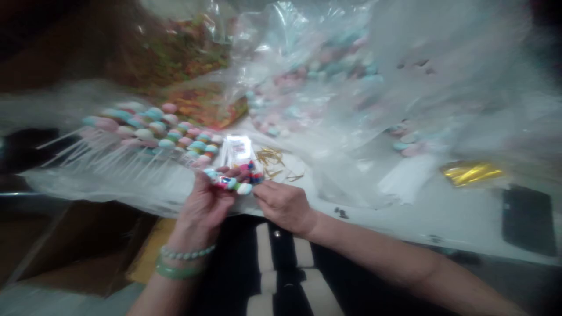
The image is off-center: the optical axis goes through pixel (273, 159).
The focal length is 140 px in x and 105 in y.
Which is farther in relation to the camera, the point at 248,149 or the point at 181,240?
the point at 248,149

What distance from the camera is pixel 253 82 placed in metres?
0.338

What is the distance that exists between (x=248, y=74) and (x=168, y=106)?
218mm

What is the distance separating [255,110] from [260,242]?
0.368 meters

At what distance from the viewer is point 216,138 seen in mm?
351

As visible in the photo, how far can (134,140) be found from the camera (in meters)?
0.280

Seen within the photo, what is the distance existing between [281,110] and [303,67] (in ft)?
0.422

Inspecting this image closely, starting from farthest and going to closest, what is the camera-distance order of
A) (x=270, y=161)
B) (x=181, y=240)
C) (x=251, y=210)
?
(x=270, y=161) → (x=251, y=210) → (x=181, y=240)

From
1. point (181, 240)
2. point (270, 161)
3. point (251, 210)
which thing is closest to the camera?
point (181, 240)

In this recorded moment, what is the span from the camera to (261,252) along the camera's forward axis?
219 mm

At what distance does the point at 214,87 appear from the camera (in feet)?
1.307

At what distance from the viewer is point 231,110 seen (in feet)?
1.177

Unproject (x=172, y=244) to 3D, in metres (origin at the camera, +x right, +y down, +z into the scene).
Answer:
(-0.143, 0.159, 0.198)

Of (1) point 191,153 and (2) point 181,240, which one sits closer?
(2) point 181,240

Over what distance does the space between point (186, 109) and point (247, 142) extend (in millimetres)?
197

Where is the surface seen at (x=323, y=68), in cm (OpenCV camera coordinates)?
(11.6, -27.8, 31.9)

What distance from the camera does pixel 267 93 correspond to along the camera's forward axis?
1.111ft

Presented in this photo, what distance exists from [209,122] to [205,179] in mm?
218

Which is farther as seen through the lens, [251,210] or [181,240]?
[251,210]

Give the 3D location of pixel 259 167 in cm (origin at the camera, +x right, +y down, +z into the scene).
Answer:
(-3.2, 2.3, 33.8)

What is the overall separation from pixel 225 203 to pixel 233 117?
10.95 inches

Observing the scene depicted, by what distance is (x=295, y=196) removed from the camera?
0.224m

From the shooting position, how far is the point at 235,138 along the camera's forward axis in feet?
1.178
